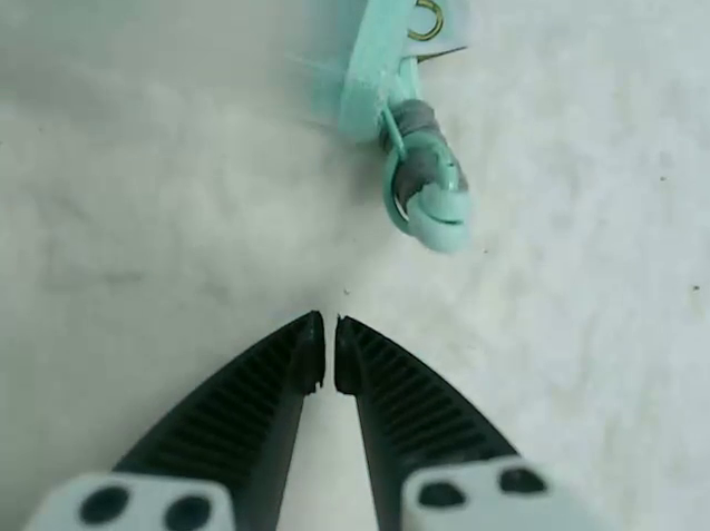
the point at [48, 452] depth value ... 0.146 metres
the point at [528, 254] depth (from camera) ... 0.167 metres
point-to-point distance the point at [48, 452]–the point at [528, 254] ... 0.158 metres
